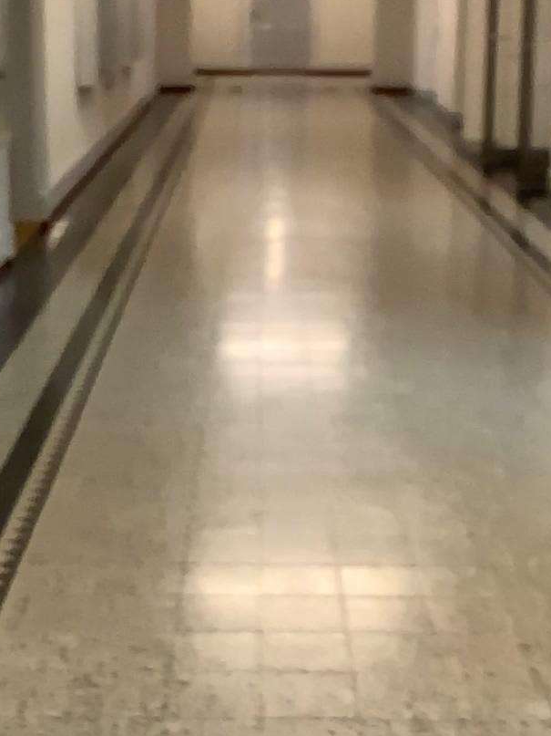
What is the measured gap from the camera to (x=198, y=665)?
3.30 meters

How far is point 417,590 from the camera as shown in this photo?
3705mm

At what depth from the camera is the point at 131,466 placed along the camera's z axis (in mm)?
4562

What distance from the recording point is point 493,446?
4.78 meters

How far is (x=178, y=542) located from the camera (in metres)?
3.99

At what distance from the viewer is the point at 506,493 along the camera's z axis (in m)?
4.37
